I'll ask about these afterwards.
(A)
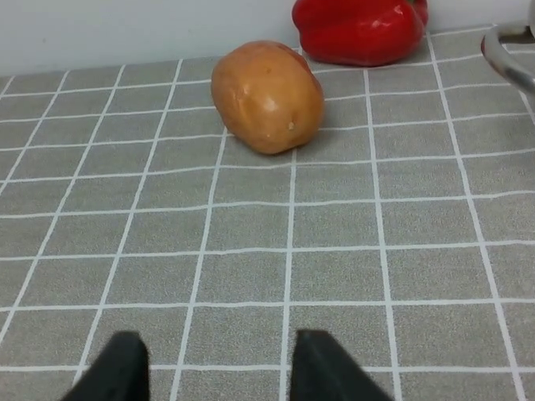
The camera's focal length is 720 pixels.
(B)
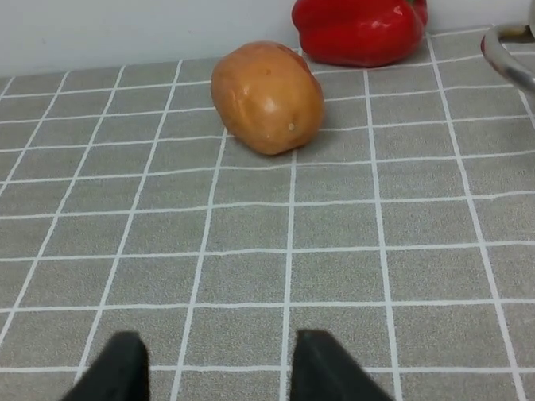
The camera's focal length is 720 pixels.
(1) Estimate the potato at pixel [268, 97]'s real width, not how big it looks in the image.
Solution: A gripper closing on the potato at pixel [268, 97] needs an opening of about 60 mm.
